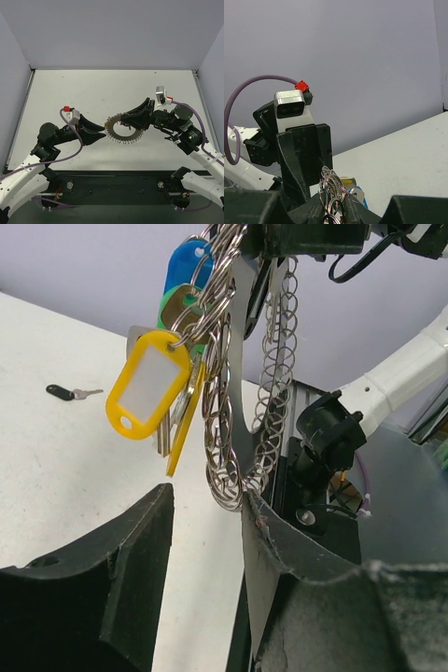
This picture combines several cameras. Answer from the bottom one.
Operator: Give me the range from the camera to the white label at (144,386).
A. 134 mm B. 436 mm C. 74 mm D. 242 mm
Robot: A
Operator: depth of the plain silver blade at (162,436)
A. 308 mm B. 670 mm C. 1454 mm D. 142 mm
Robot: D
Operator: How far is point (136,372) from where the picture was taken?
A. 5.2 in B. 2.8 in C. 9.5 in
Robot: A
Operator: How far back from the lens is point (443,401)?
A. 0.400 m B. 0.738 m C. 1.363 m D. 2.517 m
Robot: B
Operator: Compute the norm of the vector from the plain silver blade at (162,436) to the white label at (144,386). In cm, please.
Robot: 2.0 cm
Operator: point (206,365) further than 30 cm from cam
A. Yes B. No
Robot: B
